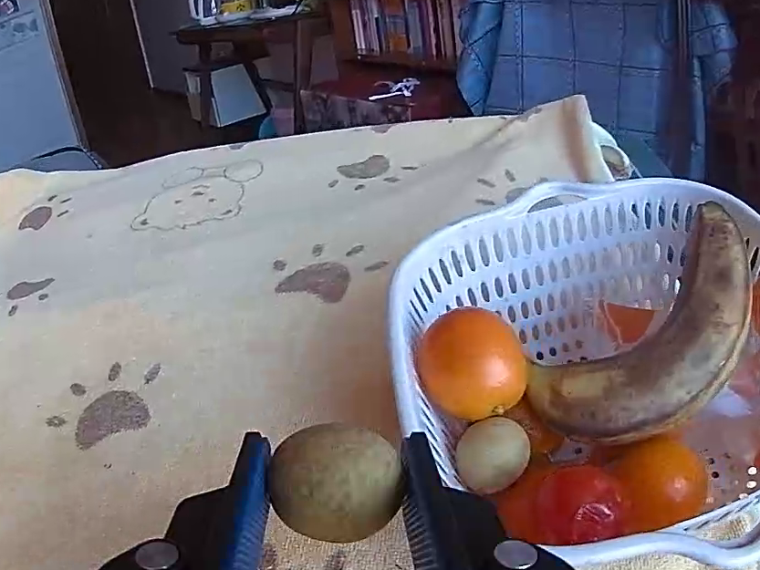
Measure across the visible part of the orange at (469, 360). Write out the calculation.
Physical size ≈ 3.9 cm
Edges: (453, 310), (488, 416)
Size in the image = sqrt((488 - 453)^2 + (416 - 310)^2) = 112 px
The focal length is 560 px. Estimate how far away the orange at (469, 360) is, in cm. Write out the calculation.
Distance = focal length * physical size / size in the image = 560 * 3.9 / 112 = 19.5 cm
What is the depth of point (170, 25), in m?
4.18
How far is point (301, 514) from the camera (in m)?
0.11
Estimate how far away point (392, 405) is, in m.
0.26
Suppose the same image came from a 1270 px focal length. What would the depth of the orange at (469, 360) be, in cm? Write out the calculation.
Distance = focal length * physical size / size in the image = 1270 * 3.9 / 112 = 44.2 cm
